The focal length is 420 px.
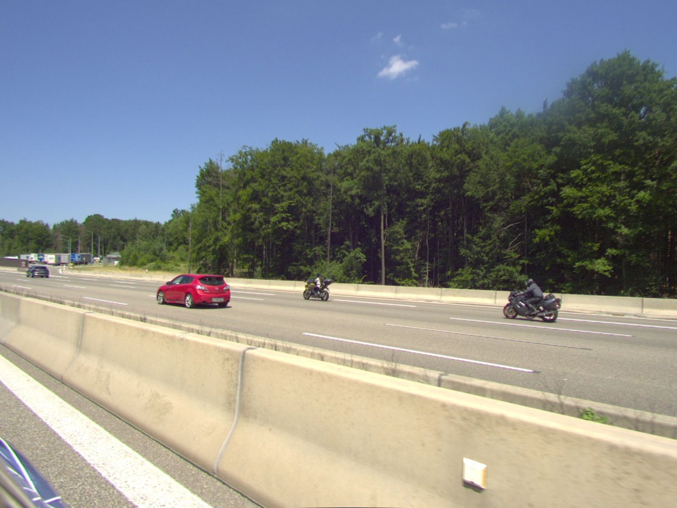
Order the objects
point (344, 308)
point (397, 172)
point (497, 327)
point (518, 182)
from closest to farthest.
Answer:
point (497, 327), point (344, 308), point (518, 182), point (397, 172)

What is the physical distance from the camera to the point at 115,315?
1543 cm

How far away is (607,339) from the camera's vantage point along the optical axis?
11.6 m

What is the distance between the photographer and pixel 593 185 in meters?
38.4

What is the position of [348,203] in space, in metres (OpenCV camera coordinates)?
(1.65, -8.22, 70.33)

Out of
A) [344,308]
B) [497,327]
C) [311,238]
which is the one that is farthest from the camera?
[311,238]

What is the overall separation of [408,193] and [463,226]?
39.8 feet

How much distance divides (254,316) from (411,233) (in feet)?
170

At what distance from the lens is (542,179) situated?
5062 centimetres

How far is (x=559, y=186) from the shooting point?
4630 cm

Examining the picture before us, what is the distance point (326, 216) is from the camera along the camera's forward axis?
7064cm

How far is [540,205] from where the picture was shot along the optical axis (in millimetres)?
42866

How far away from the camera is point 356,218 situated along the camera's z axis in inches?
2914

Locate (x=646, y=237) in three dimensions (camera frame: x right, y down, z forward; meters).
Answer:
(30.27, -1.56, 40.47)

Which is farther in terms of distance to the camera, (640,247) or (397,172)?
(397,172)

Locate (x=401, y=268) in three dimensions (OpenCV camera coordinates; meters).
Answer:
(11.48, 2.48, 76.63)

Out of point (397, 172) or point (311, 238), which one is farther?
point (311, 238)

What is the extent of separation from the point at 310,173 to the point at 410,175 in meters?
18.7

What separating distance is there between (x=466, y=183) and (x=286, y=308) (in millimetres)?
40767

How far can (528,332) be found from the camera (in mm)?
12762

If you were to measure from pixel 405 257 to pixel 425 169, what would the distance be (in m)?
12.9

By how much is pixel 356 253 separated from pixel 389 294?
42670 millimetres
